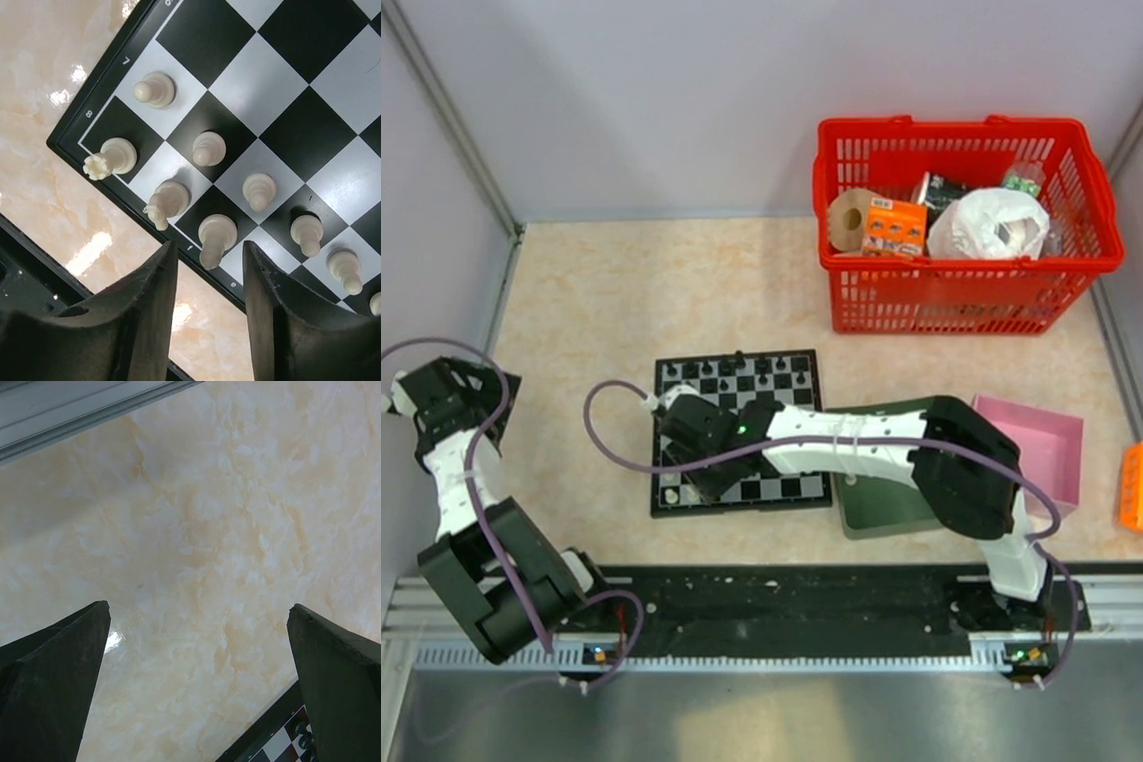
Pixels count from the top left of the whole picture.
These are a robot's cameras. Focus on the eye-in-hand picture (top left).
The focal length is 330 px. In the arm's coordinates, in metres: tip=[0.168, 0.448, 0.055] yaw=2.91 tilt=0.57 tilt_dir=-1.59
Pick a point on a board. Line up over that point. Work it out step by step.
Board: pixel (344, 108)
Going straight down, the gripper lands at: (210, 247)
Offset right in the picture ≈ 0.055 m
Offset up in the picture ≈ 0.061 m
Picture right, in the arm's axes = (cos(yaw), sin(yaw)) = (cos(2.91), sin(2.91)) = (-0.973, 0.230)
Picture up, in the arm's axes = (-sin(yaw), cos(yaw)) = (-0.230, -0.973)
Move = offset right × picture right + offset up × picture up = 0.055 × (-0.973, 0.230) + 0.061 × (-0.230, -0.973) = (-0.068, -0.047) m
New position = tip + move = (0.168, 0.448) + (-0.068, -0.047) = (0.100, 0.401) m
Distance to move = √((-0.068)² + (-0.047)²) = 0.083 m
Already lined up (within 0.02 m)? 0.083 ≥ 0.02, so no
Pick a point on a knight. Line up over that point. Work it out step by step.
Knight: pixel (165, 203)
Going straight down, the gripper lands at: (210, 247)
Offset right in the picture ≈ -0.021 m
Offset up in the picture ≈ 0.020 m
Picture right, in the arm's axes = (cos(yaw), sin(yaw)) = (cos(2.91), sin(2.91)) = (-0.973, 0.230)
Picture up, in the arm's axes = (-sin(yaw), cos(yaw)) = (-0.230, -0.973)
Move = offset right × picture right + offset up × picture up = -0.021 × (-0.973, 0.230) + 0.020 × (-0.230, -0.973) = (0.016, -0.024) m
New position = tip + move = (0.168, 0.448) + (0.016, -0.024) = (0.184, 0.424) m
Distance to move = √(0.016² + (-0.024)²) = 0.029 m
Already lined up (within 0.02 m)? 0.029 ≥ 0.02, so no
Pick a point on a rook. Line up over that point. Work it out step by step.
Rook: pixel (110, 157)
Going straight down, the gripper lands at: (210, 247)
Offset right in the picture ≈ -0.047 m
Offset up in the picture ≈ 0.039 m
Picture right, in the arm's axes = (cos(yaw), sin(yaw)) = (cos(2.91), sin(2.91)) = (-0.973, 0.230)
Picture up, in the arm's axes = (-sin(yaw), cos(yaw)) = (-0.230, -0.973)
Move = offset right × picture right + offset up × picture up = -0.047 × (-0.973, 0.230) + 0.039 × (-0.230, -0.973) = (0.037, -0.049) m
New position = tip + move = (0.168, 0.448) + (0.037, -0.049) = (0.205, 0.399) m
Distance to move = √(0.037² + (-0.049)²) = 0.061 m
Already lined up (within 0.02 m)? 0.061 ≥ 0.02, so no
